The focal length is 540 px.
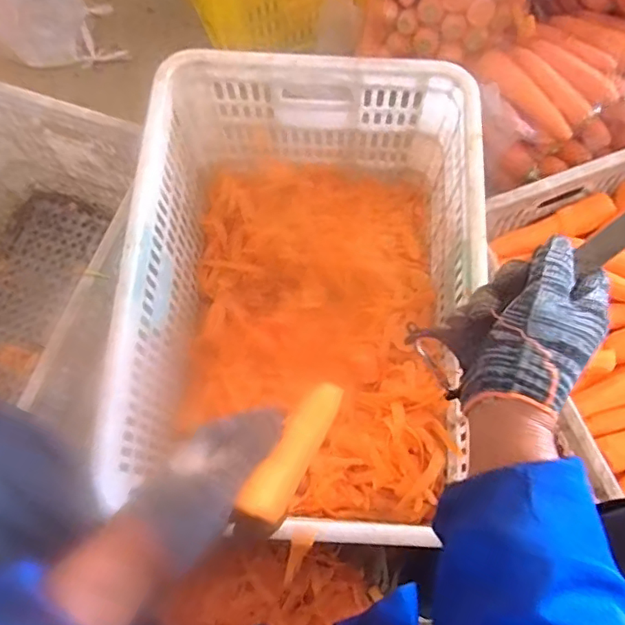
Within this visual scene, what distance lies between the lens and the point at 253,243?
3.155 ft

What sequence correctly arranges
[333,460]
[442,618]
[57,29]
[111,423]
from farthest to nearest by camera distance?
[57,29], [333,460], [111,423], [442,618]

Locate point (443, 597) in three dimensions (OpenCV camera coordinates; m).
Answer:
(0.085, 0.185, 0.339)

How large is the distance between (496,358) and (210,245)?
69.7 centimetres

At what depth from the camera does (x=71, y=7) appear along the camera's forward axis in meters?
1.221

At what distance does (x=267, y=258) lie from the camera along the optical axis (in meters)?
0.953

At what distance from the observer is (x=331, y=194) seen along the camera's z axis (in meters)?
0.951

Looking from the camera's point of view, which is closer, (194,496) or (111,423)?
(194,496)

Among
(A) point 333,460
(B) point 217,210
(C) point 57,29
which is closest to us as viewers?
(A) point 333,460

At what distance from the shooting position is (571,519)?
0.309 m

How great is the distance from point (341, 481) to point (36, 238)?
72.3 centimetres

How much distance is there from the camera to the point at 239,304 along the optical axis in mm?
935

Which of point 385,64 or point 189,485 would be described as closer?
point 189,485

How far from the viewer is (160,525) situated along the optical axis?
1.104ft

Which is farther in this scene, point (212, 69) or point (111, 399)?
point (212, 69)

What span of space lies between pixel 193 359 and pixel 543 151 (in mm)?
678

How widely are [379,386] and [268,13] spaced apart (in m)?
0.787

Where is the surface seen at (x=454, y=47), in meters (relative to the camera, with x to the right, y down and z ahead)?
(0.254, -0.468, 1.003)

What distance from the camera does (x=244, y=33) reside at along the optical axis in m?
1.139

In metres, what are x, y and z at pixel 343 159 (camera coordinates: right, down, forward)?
(0.053, -0.257, 0.942)

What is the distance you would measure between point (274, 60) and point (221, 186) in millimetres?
254

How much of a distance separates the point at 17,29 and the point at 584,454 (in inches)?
52.55

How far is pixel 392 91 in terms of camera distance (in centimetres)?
79.2
